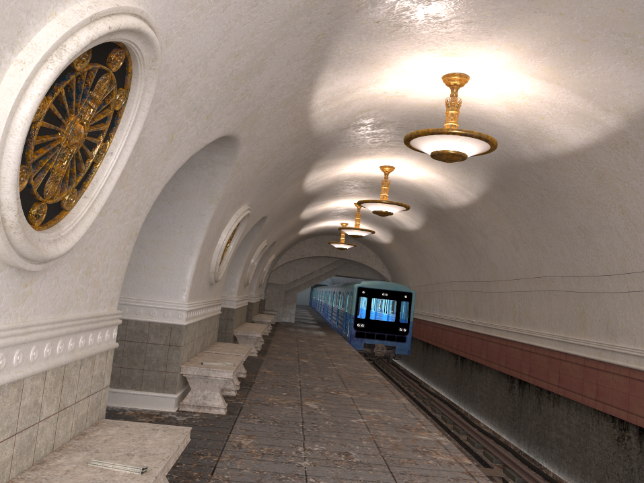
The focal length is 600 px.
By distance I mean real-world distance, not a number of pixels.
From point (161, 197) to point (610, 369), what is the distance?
6.30 meters

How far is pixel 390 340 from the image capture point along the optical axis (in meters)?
20.4

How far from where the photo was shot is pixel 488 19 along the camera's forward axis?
516cm

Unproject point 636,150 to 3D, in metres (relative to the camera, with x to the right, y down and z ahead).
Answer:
(3.30, -0.96, 6.23)

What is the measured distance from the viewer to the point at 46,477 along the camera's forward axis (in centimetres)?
283

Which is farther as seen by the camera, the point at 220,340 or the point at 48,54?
the point at 220,340

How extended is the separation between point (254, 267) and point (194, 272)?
26.5 ft

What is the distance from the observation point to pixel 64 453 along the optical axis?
3.23 meters

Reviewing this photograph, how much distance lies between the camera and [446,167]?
1036cm

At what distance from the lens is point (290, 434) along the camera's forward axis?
6276 mm

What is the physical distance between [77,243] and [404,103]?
5.22 meters

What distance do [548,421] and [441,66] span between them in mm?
6650

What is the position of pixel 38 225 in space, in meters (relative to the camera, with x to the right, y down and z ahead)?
(-1.23, -0.07, 2.60)

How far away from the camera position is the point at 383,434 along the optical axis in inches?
265

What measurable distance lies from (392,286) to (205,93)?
1713cm

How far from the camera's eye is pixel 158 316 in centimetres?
684

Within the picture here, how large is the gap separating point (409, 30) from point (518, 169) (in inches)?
162

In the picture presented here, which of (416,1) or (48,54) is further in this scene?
(416,1)

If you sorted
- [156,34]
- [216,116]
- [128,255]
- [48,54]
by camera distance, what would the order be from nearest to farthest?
[48,54], [156,34], [128,255], [216,116]

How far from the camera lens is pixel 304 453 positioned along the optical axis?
18.4 ft

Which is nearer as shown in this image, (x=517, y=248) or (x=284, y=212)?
(x=517, y=248)

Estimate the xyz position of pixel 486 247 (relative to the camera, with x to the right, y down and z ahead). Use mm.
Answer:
(3415, 118, 12389)

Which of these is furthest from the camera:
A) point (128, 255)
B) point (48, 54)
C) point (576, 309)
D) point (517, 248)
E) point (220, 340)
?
point (220, 340)
